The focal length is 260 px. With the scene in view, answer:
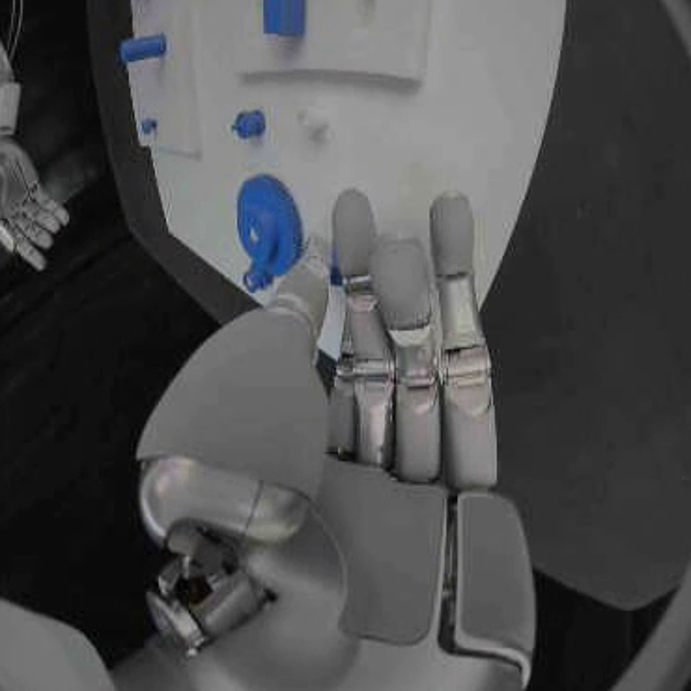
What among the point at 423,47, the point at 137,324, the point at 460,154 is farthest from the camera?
the point at 137,324

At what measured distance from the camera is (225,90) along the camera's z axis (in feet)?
0.42

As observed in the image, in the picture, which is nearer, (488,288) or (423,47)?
(423,47)

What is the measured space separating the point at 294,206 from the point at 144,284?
1.26 meters

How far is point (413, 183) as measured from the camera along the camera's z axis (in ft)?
0.36

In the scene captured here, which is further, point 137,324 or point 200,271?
point 137,324

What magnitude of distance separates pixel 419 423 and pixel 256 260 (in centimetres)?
14.8

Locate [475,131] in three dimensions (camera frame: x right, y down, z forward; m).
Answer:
(0.056, -0.068, 0.083)

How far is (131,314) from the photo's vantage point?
2.860ft

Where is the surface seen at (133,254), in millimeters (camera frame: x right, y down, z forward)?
(-1192, -388, 1073)

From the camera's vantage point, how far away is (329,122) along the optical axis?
112 millimetres

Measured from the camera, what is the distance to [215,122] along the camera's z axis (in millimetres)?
150

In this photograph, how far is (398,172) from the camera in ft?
0.36

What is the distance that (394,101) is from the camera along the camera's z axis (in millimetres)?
92

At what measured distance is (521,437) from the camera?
0.15 m

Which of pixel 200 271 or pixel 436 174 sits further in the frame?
pixel 200 271

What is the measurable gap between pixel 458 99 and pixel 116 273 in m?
1.53

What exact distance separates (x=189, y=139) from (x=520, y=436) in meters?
0.32

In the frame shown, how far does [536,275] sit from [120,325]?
4.185ft

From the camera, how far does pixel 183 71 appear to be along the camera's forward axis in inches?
4.87

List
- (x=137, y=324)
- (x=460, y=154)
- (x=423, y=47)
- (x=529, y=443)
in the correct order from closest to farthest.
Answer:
(x=423, y=47), (x=460, y=154), (x=529, y=443), (x=137, y=324)

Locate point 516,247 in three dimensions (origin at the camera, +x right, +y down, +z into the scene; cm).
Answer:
(8.1, -3.4, 10.2)

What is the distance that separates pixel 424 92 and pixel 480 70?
2.6 cm
